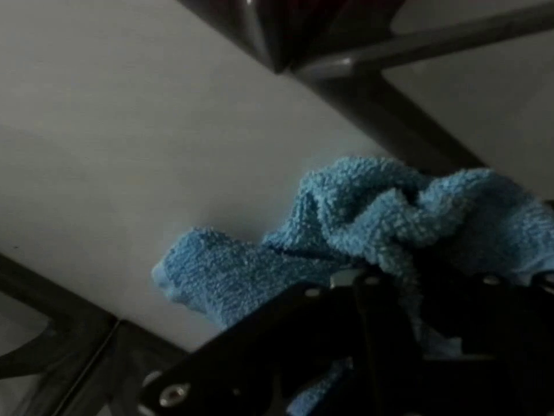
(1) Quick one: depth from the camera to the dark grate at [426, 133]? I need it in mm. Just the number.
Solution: 160
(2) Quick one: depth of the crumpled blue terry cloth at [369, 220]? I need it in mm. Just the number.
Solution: 142
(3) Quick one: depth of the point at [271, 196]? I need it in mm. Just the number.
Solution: 185
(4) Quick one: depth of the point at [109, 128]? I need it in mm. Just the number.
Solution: 178
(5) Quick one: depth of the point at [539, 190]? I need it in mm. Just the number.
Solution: 171
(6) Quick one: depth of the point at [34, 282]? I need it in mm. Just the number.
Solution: 210
